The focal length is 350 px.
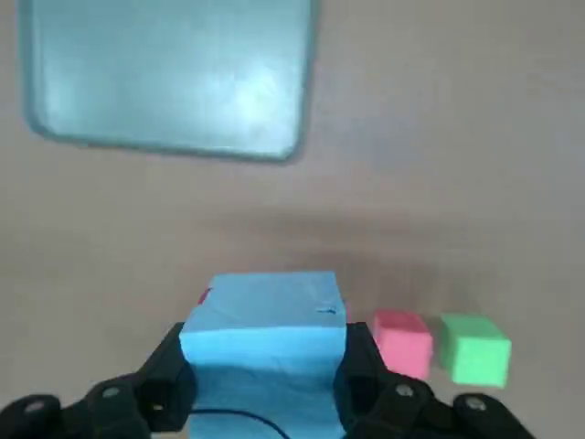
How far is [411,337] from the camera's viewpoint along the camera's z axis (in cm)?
41.5

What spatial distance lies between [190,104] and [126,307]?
28.8cm

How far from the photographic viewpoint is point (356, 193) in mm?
444

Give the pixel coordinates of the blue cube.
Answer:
(266, 330)

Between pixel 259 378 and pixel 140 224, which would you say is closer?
pixel 259 378

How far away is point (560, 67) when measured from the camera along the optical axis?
1.334ft

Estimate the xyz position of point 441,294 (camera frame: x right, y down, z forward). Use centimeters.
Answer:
(19.3, 9.4, 46.4)

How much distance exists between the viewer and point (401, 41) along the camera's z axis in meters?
0.41

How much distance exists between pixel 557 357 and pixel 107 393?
0.57 m

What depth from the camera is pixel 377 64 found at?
415mm

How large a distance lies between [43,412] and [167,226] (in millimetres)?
393

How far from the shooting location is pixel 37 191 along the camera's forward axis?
1.514 ft

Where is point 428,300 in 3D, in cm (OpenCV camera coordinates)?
(17.6, 10.2, 46.6)

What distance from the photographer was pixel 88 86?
435 mm

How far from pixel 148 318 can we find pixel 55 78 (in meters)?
0.33

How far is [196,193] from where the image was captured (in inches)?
17.83

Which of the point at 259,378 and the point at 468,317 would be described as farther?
the point at 468,317

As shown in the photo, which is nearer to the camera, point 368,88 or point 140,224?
point 368,88
